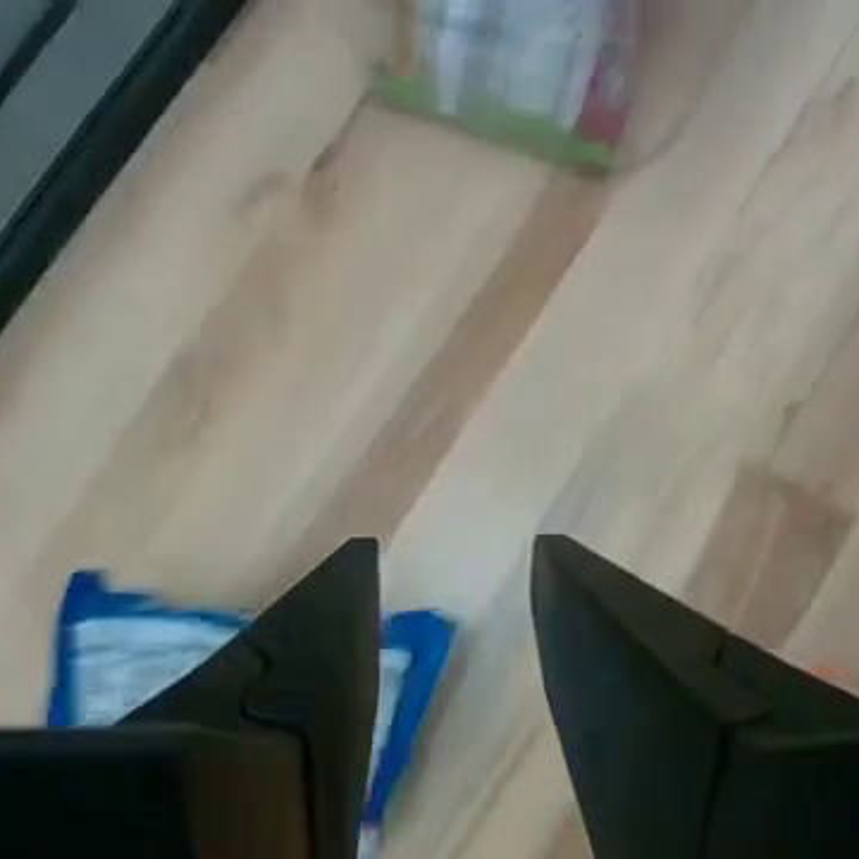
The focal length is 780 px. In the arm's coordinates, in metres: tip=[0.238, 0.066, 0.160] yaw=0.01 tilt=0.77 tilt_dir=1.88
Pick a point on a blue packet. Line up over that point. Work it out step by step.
Blue packet: pixel (134, 640)
Where the gripper would land: (567, 671)
Error right in the image ≈ -0.142 m
Error up in the image ≈ 0.010 m
Image right, in the arm's axes = (cos(yaw), sin(yaw)) = (cos(0.01), sin(0.01)) = (1.000, 0.010)
Image up, in the arm's axes = (-sin(yaw), cos(yaw)) = (-0.010, 1.000)
Move = error right * image right + error up * image up = -0.142 * (1.000, 0.010) + 0.010 * (-0.010, 1.000) = (-0.142, 0.009) m
Target = tip + move = (0.238, 0.066) + (-0.142, 0.009) = (0.096, 0.075) m
Distance to move = sqrt((-0.142)^2 + 0.009^2) = 0.142 m
Lined up already (within 0.02 m)? 0.142 >= 0.02, so no
